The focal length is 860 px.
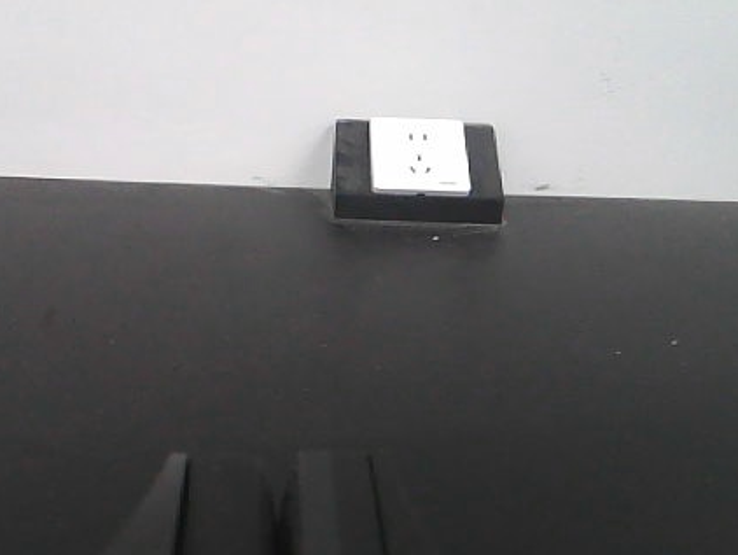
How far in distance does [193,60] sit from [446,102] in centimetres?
23.6

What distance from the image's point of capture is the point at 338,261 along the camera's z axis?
0.67 metres

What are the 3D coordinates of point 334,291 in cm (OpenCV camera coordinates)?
(-2.4, 1.0, 61.5)

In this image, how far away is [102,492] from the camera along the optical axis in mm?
386

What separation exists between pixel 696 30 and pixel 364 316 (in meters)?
0.44

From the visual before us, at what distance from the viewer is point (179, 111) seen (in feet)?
2.60

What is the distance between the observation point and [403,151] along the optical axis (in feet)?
2.55

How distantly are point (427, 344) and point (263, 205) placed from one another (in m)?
0.28

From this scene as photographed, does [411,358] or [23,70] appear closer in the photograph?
[411,358]

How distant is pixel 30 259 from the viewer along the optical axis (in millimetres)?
624

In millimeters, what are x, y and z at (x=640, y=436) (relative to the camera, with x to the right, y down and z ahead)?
(141, 84, 471)

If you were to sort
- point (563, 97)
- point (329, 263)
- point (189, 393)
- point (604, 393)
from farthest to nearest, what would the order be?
point (563, 97) > point (329, 263) > point (604, 393) > point (189, 393)

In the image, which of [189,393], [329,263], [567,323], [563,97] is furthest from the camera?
[563,97]

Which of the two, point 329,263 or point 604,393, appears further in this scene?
point 329,263

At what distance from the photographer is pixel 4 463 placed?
1.307ft

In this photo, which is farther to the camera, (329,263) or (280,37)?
(280,37)

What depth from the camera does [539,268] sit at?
682 millimetres

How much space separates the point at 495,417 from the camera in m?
0.48

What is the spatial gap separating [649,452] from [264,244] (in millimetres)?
343

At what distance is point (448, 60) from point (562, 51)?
10.0 centimetres

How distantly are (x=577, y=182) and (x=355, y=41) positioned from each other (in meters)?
0.25

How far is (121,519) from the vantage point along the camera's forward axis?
0.37 metres

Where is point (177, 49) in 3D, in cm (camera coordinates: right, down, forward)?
(-17.3, -20.6, 77.2)
